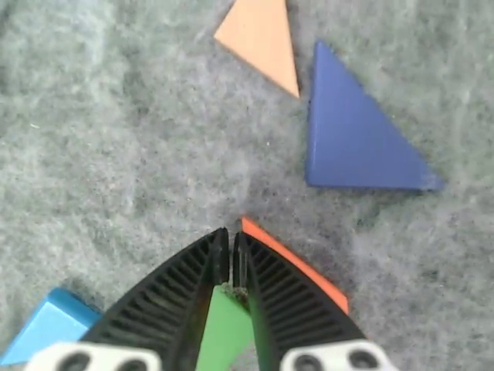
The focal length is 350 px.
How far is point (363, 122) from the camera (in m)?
0.118
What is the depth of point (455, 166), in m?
0.126
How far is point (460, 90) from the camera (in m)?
0.122
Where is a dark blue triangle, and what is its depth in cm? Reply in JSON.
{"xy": [357, 150], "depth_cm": 11.9}
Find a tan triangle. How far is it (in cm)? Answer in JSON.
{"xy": [255, 30], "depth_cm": 11.2}
